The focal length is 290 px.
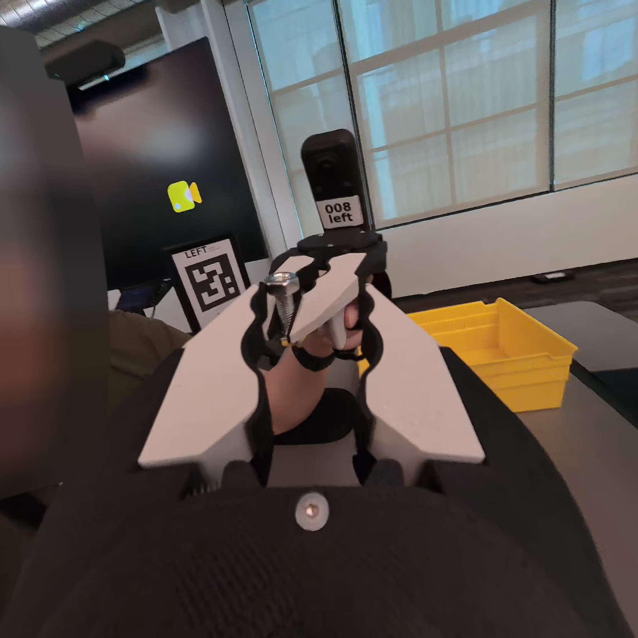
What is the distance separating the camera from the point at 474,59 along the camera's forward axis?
226.6cm

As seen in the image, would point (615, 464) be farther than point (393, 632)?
Yes

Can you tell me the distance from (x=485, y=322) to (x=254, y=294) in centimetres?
58.8

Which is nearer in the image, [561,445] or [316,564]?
[316,564]

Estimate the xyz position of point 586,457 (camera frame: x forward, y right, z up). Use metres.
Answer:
(0.356, 0.316, -0.163)

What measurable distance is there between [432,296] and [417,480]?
3058mm

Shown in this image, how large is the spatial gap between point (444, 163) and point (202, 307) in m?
2.599

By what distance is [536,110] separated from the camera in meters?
2.328

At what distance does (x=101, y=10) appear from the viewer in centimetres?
191.7

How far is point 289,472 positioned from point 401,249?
267.8 cm

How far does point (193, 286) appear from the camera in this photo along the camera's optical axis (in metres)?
0.890

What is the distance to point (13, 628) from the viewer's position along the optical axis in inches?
1.68

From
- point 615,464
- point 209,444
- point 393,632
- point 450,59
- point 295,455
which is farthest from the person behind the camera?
point 450,59

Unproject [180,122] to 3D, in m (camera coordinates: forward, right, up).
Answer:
(1.331, -0.655, 0.927)

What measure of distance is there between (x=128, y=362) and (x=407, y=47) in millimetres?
3127

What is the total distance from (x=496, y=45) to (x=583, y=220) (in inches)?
62.99

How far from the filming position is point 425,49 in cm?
228.9

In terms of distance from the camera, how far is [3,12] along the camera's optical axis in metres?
1.878

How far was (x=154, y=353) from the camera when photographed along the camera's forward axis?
0.415 metres

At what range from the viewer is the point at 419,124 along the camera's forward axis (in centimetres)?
248.3

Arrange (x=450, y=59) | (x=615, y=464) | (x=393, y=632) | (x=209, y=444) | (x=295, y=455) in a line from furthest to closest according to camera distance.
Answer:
(x=450, y=59), (x=295, y=455), (x=615, y=464), (x=209, y=444), (x=393, y=632)

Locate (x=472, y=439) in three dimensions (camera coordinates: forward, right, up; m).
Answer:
(0.067, 0.034, -0.027)

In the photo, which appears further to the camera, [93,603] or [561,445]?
[561,445]
